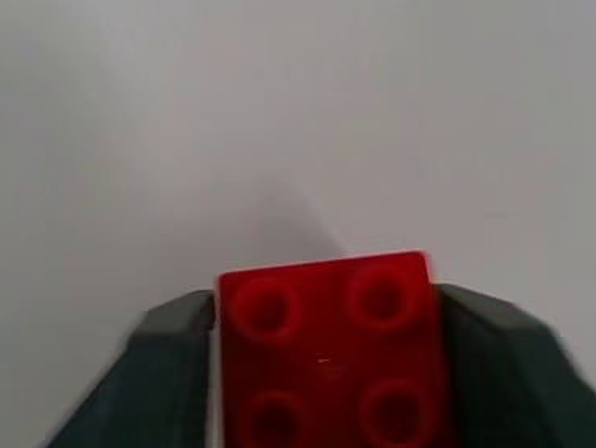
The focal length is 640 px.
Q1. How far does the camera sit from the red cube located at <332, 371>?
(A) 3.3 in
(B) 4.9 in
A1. A

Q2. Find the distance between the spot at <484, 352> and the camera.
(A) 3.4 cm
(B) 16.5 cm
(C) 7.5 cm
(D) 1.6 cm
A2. C

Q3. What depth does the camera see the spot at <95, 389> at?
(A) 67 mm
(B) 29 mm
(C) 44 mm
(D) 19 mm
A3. A

